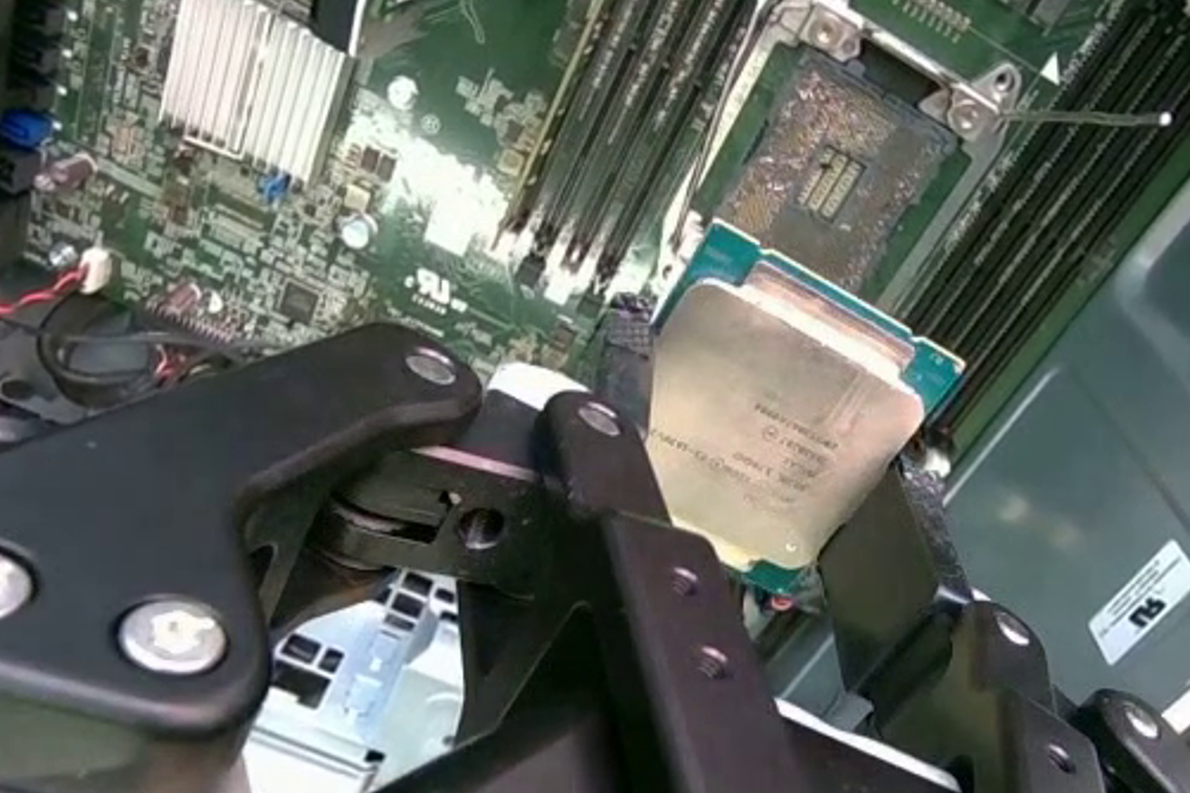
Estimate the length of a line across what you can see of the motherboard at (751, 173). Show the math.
Real size ≈ 33.9 cm
Endpoints: (41, 173), (1179, 173)
Size in pixels = 1179 − 41 = 1138 px
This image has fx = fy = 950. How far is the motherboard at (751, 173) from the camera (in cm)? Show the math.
Distance = focal length × real size ÷ size in pixels = 950 × 33.9 ÷ 1138 = 28.3 cm
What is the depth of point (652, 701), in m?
0.072
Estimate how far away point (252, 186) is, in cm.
28.5
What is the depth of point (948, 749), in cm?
10.3
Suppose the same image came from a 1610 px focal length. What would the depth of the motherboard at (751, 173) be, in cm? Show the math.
Distance = focal length × real size ÷ size in pixels = 1610 × 33.9 ÷ 1138 = 48.0 cm
